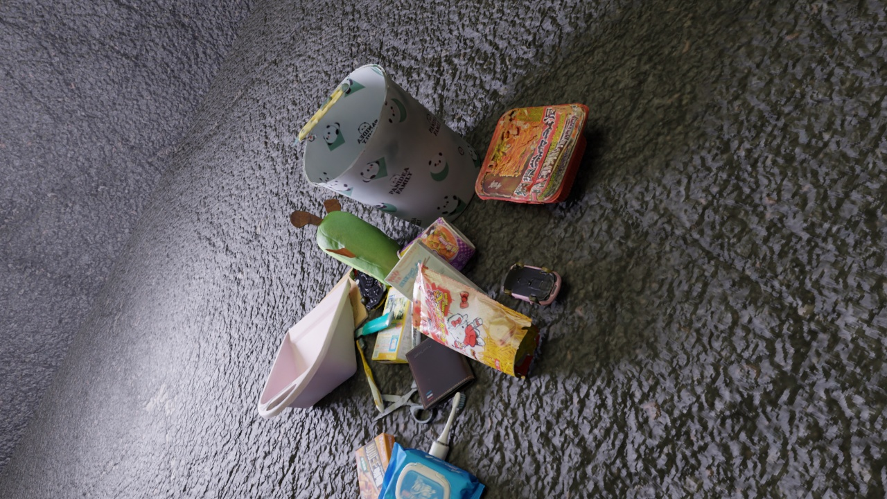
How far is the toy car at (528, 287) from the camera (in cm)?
94.4
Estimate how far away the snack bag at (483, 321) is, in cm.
93.7
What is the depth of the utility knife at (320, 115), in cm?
113.1
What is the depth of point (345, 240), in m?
1.141
